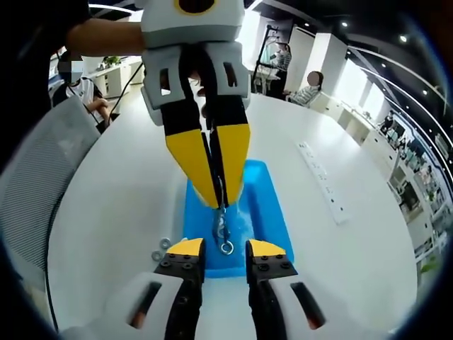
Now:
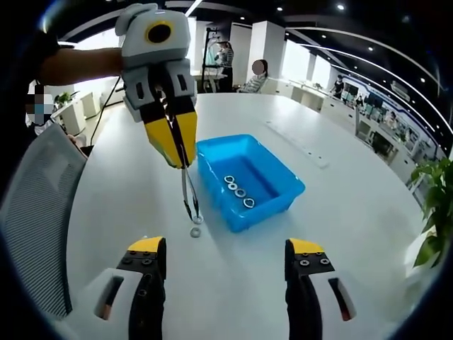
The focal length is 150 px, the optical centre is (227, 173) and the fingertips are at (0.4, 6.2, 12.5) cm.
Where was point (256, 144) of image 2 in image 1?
[267, 176]
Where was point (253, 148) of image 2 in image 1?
[262, 180]
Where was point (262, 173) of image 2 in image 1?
[261, 215]
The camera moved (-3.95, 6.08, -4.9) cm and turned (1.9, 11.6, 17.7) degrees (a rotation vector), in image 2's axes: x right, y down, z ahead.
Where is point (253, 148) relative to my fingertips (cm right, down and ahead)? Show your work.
Same point in image 1: (262, 180)
Lens distortion: small
With the camera's turn undone = (262, 180) rotated by (-1.9, -11.6, -17.7) degrees = (233, 179)
Shift in y = 179 − 148 = 31 px
Pixels from centre = 179 − 173 = 6 px
Depth = (focal length × move down − pixels from centre × move ahead) ÷ shift = (150 × 6.08 − 6 × (-4.9)) ÷ 31 = (912 − (-29.4)) ÷ 31 = 941.4 ÷ 31 = 30.4 cm
Right of the camera = (x − centre x) × depth ÷ focal length = (253 − 227) × 30.4 ÷ 150 = 5.3 cm
Down from the camera = (y − centre y) × depth ÷ focal length = (148 − 173) × 30.4 ÷ 150 = -5.1 cm
Offset = (right, down, depth) − fingertips = (5.3, -5.1, 30.4) − (0.4, 6.2, 12.5) = (4.9, -11.3, 17.9) cm
Would closing now pinch that exact spot? no
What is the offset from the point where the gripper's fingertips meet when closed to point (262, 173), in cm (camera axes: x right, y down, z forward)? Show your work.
Same point in image 1: (261, 215)
Lens distortion: small
With the camera's turn undone = (261, 215) rotated by (-1.9, -11.6, -17.7) degrees = (242, 211)
Shift in y = 211 − 173 = 38 px
Pixels from centre = 211 − 173 = 38 px
Depth = (focal length × move down − pixels from centre × move ahead) ÷ shift = (150 × 6.08 − 38 × (-4.9)) ÷ 38 = (912 − (-186.2)) ÷ 38 = 1098.2 ÷ 38 = 28.9 cm
Right of the camera = (x − centre x) × depth ÷ focal length = (262 − 227) × 28.9 ÷ 150 = 6.7 cm
Down from the camera = (y − centre y) × depth ÷ focal length = (173 − 173) × 28.9 ÷ 150 = 0.0 cm
Offset = (right, down, depth) − fingertips = (6.7, 0.0, 28.9) − (0.4, 6.2, 12.5) = (6.3, -6.2, 16.4) cm
Would closing now pinch that exact spot? no
